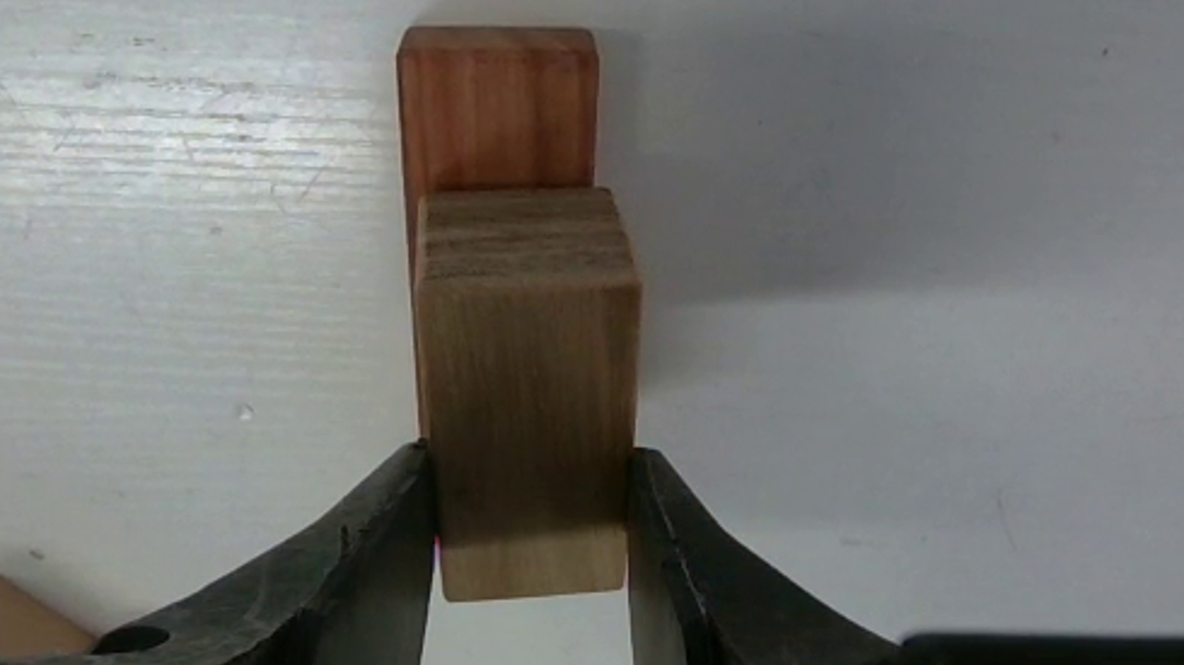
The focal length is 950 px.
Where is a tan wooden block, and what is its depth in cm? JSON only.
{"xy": [527, 274], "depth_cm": 12.8}
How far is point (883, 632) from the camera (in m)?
0.232
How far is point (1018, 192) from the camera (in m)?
0.169
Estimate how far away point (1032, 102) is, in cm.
16.0
